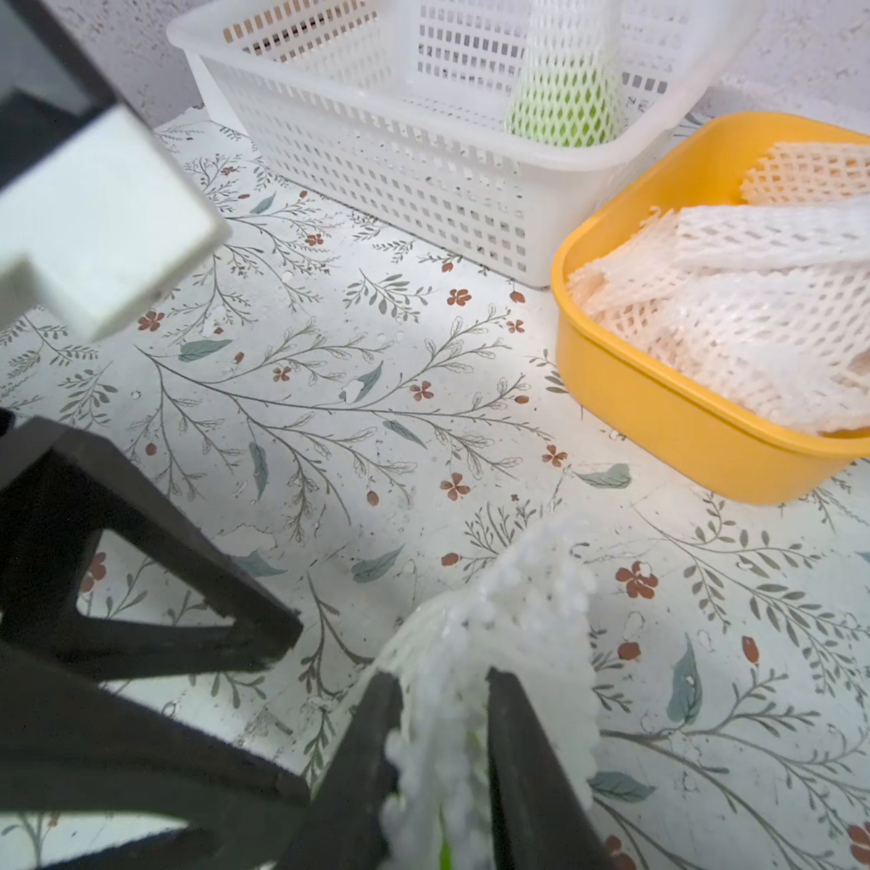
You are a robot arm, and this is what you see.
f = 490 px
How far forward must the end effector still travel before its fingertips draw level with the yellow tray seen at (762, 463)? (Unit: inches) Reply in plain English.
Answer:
Something like 4.3 inches.
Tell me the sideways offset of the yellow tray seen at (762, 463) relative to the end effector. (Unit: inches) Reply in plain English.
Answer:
Close to 5.1 inches to the right.
